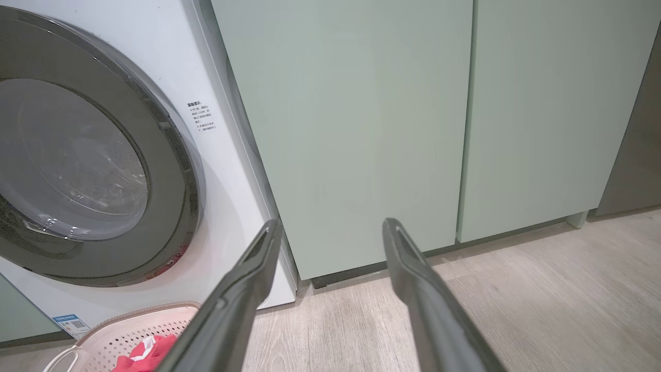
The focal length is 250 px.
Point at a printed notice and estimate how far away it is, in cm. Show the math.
Position in the image: (198, 109)
Edges: (196, 101), (206, 130)
Span in the image = sqrt((206 - 196)^2 + (130 - 101)^2) = 31 px
Actual span ≈ 4.9 cm
Depth = focal length * actual span / span in the image = 250 * 4.9 / 31 = 39.5 cm
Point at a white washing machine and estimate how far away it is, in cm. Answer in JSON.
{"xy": [136, 204], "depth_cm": 51.0}
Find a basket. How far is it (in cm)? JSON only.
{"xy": [115, 336], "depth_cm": 57.0}
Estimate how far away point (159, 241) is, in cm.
48.9
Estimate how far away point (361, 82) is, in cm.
44.5
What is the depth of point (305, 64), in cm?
41.7
